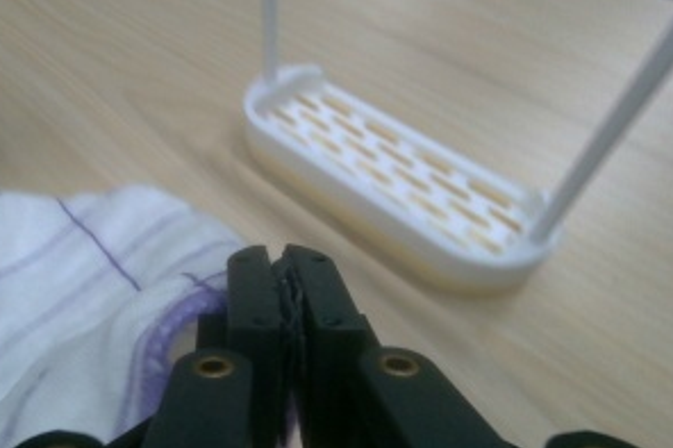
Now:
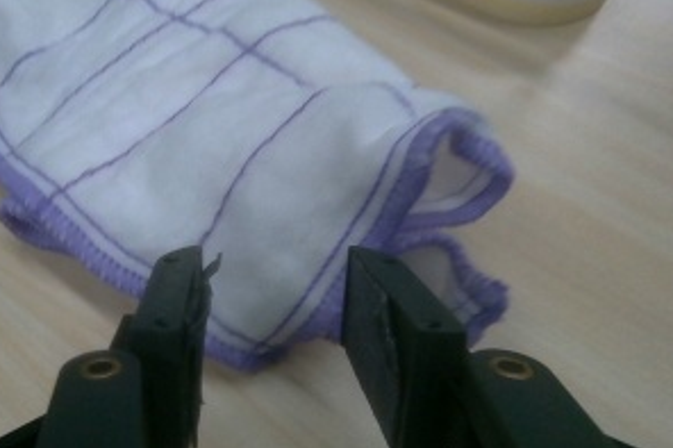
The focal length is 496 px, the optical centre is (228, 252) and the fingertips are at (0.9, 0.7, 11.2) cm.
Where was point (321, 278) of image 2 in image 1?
out of view
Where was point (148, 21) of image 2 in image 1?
[93, 263]
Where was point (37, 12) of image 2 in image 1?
out of view
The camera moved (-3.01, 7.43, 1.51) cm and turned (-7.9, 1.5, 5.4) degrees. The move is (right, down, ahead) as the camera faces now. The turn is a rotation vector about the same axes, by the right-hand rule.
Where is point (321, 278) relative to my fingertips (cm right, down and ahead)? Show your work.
In image 1: out of view, so can't triangulate
Estimated depth ≈ 12.4 cm
Right of the camera = (x - centre x) × depth / focal length = (321 - 228) × 12.4 / 496 = 2.3 cm
Down from the camera = (y - centre y) × depth / focal length = (278 - 252) × 12.4 / 496 = 0.7 cm
Offset = (right, down, depth) - fingertips = (2.3, 0.7, 12.4) - (0.9, 0.7, 11.2) = (1.4, 0.0, 1.2) cm
Would the fingertips close on that exact spot? maybe
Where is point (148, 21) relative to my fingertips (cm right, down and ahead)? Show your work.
In image 1: (93, 263)
Lens distortion: small
With the camera's turn undone = (93, 263) rotated by (7.9, -1.5, -5.4) degrees = (77, 208)
Disparity in y = 208 - 21 = 187 px
Pixels from centre = 208 - 252 = -44 px
Depth = (focal length × move down - pixels from centre × move ahead) / disparity = (496 × 7.43 - (-44) × 1.51) / 187 = (3685.28 - (-66.44)) / 187 = 3751.72 / 187 = 20.1 cm
Right of the camera = (x - centre x) × depth / focal length = (148 - 228) × 20.1 / 496 = -3.2 cm
Down from the camera = (y - centre y) × depth / focal length = (21 - 252) × 20.1 / 496 = -9.4 cm
Offset = (right, down, depth) - fingertips = (-3.2, -9.4, 20.1) - (0.9, 0.7, 11.2) = (-4.1, -10.1, 8.9) cm
Would the fingertips close on that exact spot? no
